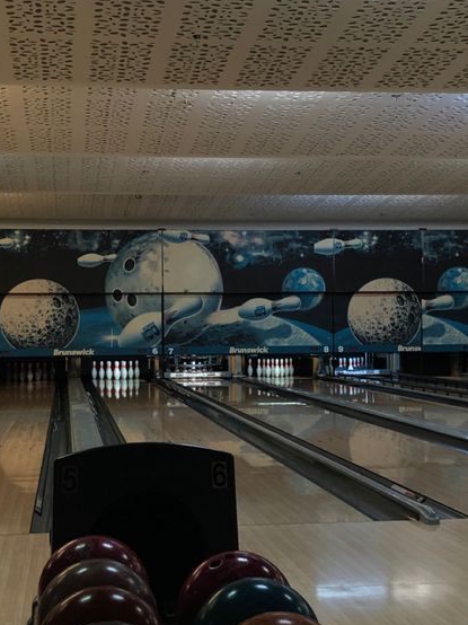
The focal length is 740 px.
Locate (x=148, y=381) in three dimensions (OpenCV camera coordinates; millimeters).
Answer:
(-1352, 1094, 11611)

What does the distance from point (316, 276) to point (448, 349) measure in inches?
90.6

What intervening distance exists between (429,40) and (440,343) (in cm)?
790

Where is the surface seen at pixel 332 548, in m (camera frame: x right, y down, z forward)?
(0.41, 0.99, 3.09)

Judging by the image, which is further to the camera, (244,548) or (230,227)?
(230,227)

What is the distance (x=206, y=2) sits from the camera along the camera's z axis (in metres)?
3.39

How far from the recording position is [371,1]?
136 inches

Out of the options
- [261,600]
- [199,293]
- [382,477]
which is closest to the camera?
[261,600]

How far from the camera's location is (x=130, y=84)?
4327 mm

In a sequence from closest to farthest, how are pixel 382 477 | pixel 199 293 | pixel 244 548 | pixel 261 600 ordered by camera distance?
pixel 261 600 < pixel 244 548 < pixel 382 477 < pixel 199 293

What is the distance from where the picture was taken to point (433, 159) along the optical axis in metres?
7.33

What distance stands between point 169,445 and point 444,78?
3.20 metres

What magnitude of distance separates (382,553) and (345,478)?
1602 millimetres

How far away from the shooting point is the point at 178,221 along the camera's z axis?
11531mm

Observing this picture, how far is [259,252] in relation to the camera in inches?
437

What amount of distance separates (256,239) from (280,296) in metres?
0.92

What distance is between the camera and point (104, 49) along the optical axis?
382 centimetres

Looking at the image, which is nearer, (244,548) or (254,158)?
(244,548)

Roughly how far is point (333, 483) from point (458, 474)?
80 cm

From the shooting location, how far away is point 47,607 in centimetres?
173

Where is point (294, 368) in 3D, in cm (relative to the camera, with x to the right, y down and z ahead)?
(102, 93, 1236)

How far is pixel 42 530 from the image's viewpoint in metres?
3.52
